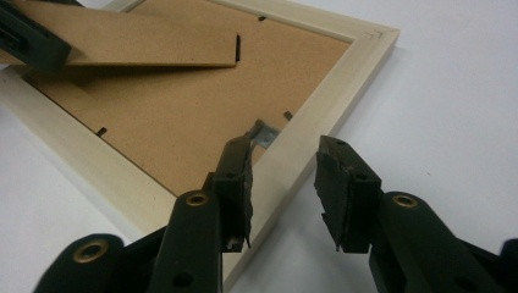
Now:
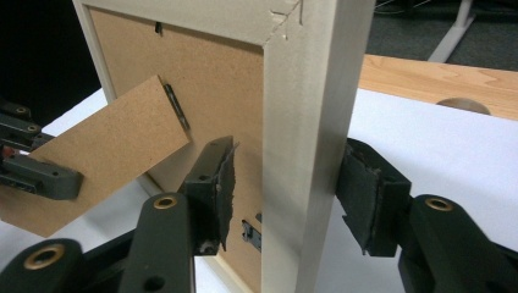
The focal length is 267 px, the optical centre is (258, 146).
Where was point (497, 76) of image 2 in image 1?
out of view
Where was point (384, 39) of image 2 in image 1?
out of view
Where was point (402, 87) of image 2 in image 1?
out of view
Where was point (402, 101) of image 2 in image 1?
out of view
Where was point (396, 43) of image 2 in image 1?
out of view
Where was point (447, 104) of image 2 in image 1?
out of view
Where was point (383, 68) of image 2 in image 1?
out of view
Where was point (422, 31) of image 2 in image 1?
out of view
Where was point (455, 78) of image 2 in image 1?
out of view
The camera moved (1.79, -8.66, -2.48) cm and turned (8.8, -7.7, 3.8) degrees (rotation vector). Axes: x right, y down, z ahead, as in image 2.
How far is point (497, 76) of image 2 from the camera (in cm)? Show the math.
Match in image 1: out of view, so can't triangulate
Estimated depth ≈ 29.4 cm
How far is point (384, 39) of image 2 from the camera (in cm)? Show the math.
Match in image 1: out of view, so can't triangulate
Estimated depth ≈ 143.8 cm
